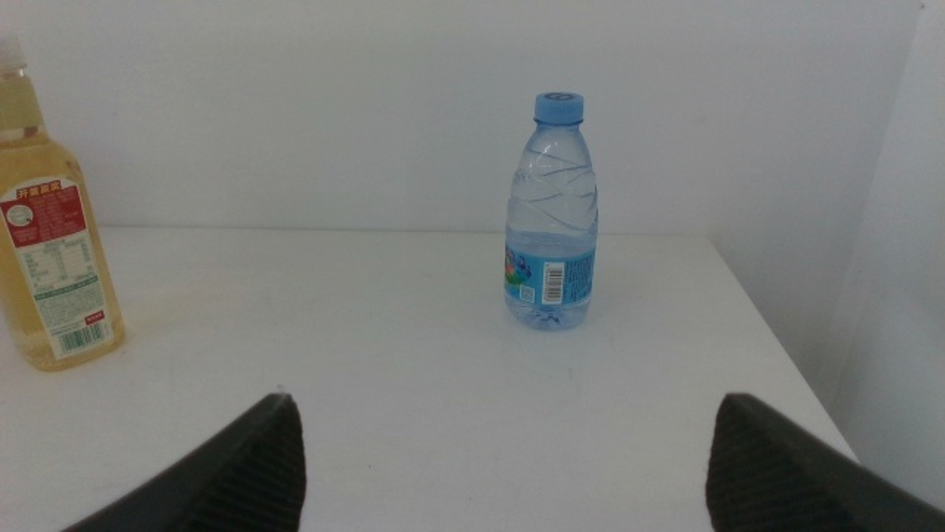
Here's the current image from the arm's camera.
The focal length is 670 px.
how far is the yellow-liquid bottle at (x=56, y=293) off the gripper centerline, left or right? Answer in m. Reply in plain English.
Compared with the fingertips, the yellow-liquid bottle at (x=56, y=293) sits off to the side by 0.265 m to the left.
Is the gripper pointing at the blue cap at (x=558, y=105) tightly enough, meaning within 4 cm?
No.
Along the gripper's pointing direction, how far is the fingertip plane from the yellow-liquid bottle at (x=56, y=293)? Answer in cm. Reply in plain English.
In the gripper's forward direction, the gap from the tips to the yellow-liquid bottle at (x=56, y=293) measures 28.3 cm.
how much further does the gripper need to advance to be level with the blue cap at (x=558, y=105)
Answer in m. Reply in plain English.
The along-axis distance from the fingertips to the blue cap at (x=558, y=105) works out to 0.334 m.
